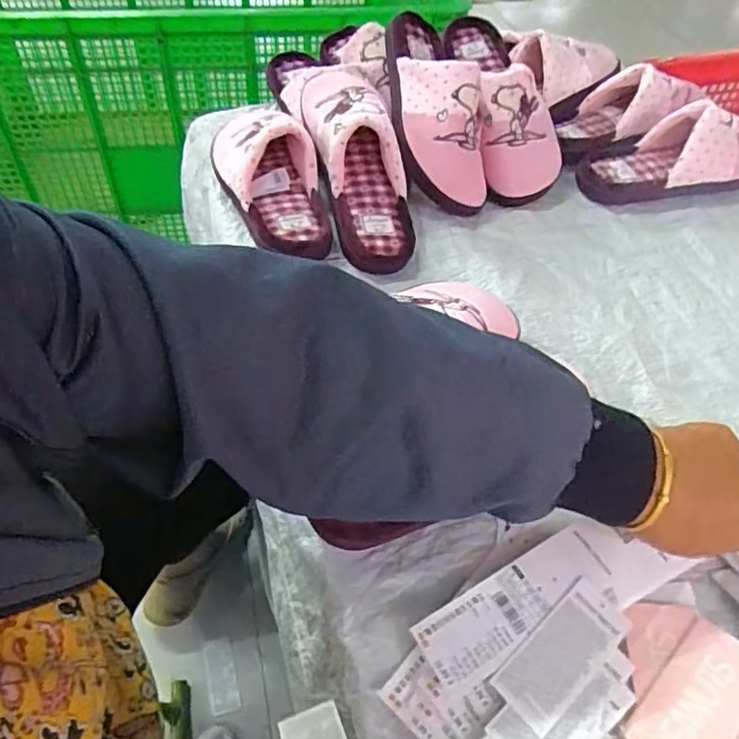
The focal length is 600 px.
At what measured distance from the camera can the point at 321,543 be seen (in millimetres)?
420

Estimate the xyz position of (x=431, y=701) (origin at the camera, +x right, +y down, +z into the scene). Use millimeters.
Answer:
(36, 193, 359)

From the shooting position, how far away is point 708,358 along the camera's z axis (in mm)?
558

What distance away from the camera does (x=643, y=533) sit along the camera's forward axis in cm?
37.6

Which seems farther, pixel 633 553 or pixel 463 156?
pixel 463 156

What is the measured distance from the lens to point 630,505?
36.1cm

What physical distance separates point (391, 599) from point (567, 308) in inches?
12.92

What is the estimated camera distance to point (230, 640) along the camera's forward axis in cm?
86.6

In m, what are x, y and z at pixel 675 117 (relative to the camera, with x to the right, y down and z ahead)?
(0.347, -0.287, 0.699)

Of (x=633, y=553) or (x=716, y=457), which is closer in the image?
(x=716, y=457)

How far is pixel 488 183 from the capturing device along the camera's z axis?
65.5cm

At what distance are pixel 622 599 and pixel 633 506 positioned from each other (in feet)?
0.285

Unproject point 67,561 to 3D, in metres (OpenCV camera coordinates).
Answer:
(-0.133, 0.085, 0.262)

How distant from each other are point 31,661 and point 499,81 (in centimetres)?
64.5

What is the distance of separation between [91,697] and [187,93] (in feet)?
3.282

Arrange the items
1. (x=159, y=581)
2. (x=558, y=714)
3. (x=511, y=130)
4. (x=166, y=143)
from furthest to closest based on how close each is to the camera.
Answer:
(x=166, y=143) > (x=159, y=581) > (x=511, y=130) > (x=558, y=714)

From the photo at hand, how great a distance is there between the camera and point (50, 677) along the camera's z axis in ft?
0.805

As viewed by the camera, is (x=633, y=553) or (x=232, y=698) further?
(x=232, y=698)

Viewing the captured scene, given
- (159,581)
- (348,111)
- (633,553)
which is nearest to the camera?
(633,553)

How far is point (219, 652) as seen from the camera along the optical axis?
846 mm

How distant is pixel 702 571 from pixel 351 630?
252 mm

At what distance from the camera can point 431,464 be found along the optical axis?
29.9cm

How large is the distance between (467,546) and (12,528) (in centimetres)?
29.6
